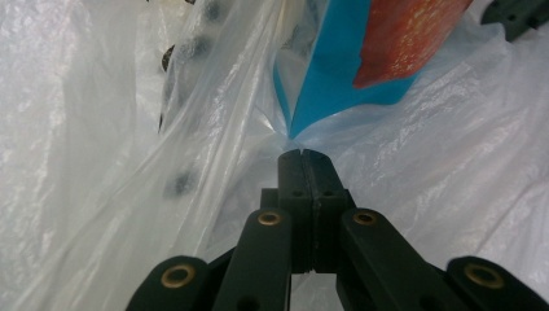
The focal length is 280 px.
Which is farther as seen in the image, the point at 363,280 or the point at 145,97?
the point at 145,97

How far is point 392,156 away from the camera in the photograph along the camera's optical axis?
114 millimetres

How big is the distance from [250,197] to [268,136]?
26 mm

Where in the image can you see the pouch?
[361,58]

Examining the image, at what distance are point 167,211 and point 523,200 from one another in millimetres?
135

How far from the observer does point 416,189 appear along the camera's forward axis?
0.108 metres

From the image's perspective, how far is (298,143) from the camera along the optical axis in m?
0.115

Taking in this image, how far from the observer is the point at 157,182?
0.104 meters

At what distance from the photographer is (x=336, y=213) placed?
0.074 metres

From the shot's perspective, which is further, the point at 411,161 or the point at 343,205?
the point at 411,161

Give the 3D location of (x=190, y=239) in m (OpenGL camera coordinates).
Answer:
(-0.029, -0.029, -0.099)

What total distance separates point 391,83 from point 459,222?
0.188 feet

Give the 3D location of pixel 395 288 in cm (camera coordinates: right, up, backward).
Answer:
(2.1, -2.3, -4.9)

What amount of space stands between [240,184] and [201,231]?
0.022 metres

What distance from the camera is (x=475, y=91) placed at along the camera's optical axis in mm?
129

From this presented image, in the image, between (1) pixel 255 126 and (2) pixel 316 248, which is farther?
(1) pixel 255 126

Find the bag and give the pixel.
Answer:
[97, 161]

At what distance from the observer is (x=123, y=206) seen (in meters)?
0.100

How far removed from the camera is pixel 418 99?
12.8 centimetres
